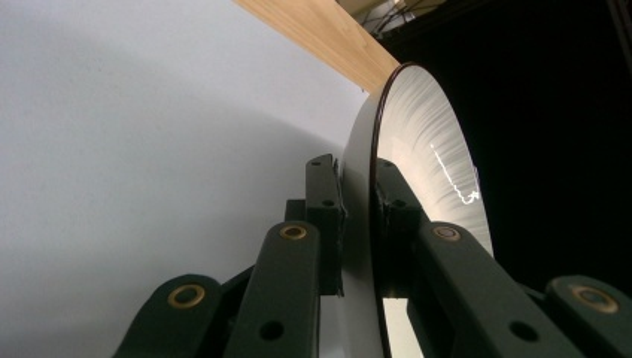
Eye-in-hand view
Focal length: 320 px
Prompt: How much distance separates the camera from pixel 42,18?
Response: 0.102m.

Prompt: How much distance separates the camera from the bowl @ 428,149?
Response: 0.225m.

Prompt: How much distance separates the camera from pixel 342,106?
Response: 0.242m.

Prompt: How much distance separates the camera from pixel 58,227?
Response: 0.095m.

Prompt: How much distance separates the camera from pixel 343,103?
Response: 0.246m.

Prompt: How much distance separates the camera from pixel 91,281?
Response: 0.099m.

